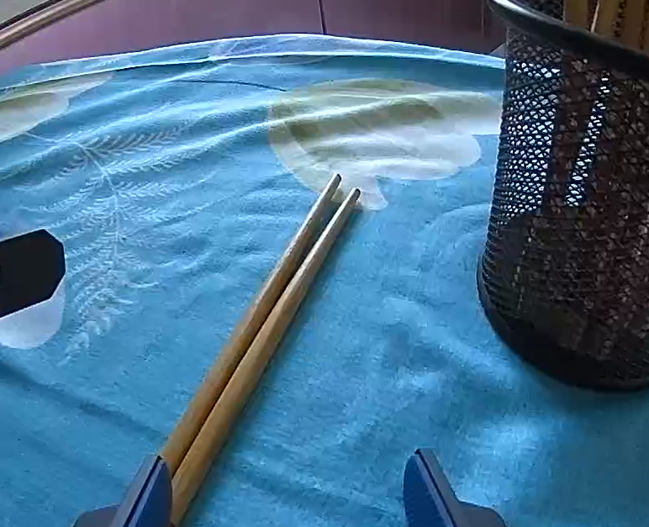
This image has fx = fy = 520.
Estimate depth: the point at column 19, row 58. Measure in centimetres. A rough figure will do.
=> Roughly 59 cm.
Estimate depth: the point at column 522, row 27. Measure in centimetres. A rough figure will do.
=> Roughly 10 cm.
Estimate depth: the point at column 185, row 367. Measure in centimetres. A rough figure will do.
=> Roughly 16 cm.
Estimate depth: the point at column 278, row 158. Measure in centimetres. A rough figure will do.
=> Roughly 25 cm.
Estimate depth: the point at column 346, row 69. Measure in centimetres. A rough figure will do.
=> Roughly 31 cm.
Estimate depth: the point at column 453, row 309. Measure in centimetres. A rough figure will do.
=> Roughly 17 cm.
